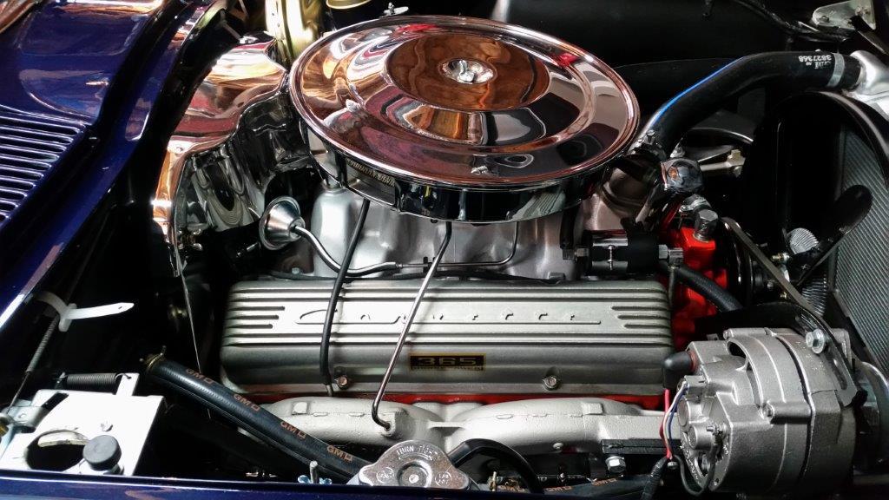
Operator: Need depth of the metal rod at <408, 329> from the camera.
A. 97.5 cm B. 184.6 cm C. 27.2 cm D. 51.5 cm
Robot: A.
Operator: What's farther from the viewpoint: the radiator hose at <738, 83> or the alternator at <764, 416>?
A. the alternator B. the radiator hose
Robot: B.
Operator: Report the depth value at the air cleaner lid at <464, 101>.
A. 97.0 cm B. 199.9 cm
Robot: A.
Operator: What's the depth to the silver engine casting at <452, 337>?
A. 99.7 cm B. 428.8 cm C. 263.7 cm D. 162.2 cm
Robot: A.
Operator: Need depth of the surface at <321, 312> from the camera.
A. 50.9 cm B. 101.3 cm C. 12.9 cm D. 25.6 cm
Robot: B.
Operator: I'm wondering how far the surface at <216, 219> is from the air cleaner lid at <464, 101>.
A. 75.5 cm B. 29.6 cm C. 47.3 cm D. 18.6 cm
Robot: B.
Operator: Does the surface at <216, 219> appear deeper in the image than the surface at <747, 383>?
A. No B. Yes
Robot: B.
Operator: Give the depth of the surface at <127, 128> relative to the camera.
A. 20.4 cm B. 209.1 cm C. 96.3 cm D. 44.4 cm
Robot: C.
